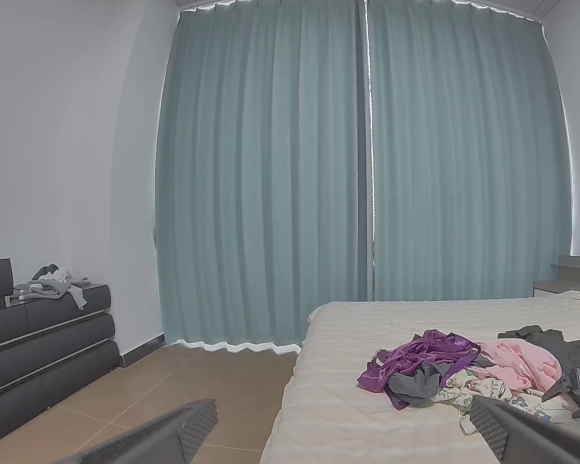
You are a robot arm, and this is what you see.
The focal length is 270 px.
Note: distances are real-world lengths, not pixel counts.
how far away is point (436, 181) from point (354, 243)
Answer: 2.4 feet
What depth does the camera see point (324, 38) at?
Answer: 6.1 feet
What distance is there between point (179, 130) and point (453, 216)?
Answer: 7.0 feet
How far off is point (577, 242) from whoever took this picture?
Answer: 4.5 feet
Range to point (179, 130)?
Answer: 6.7 feet
